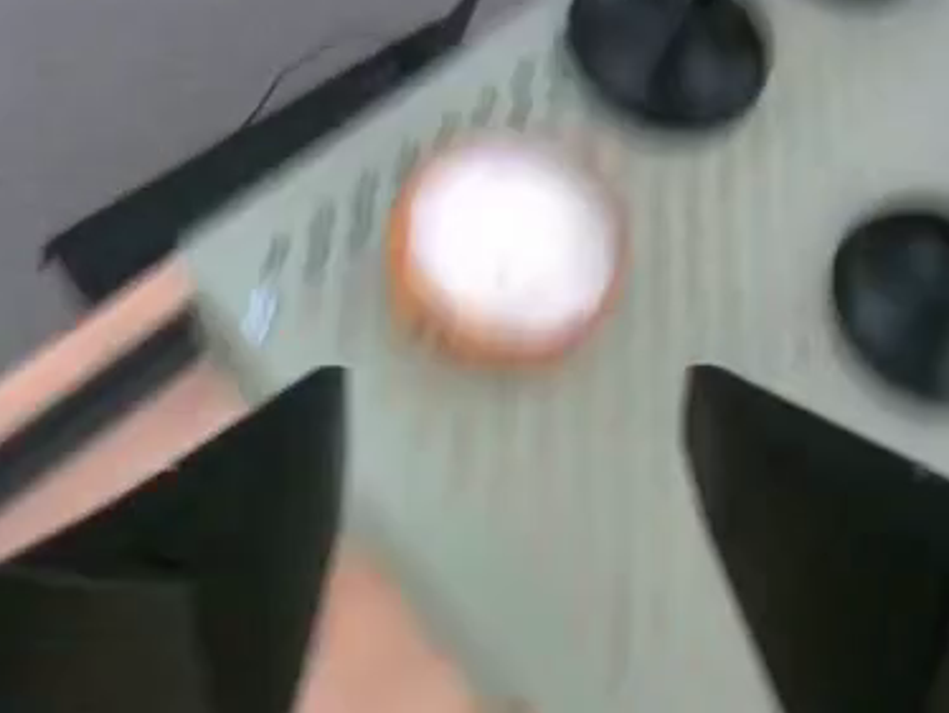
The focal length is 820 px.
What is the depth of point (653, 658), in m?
0.23
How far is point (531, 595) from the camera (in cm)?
22.6
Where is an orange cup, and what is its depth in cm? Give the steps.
Location: (503, 257)
Edges: (389, 241), (620, 258)
Size in the image = √((620 − 389)² + (258 − 241)²) = 232 px
Physical size ≈ 6.2 cm
Distance = focal length × physical size ÷ size in the image = 820 × 6.2 ÷ 232 = 21.9 cm
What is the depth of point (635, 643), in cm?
22.7
